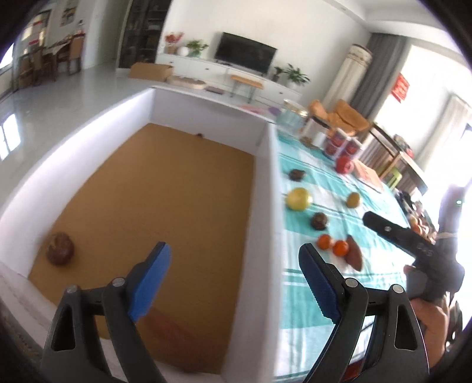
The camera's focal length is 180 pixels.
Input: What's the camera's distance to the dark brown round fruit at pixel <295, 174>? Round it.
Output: About 43 cm.
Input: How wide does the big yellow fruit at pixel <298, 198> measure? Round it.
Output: About 5 cm across.
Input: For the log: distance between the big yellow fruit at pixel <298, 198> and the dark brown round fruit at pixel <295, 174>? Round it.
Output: ~11 cm
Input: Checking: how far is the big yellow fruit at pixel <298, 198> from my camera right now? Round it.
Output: The depth is 34 cm.
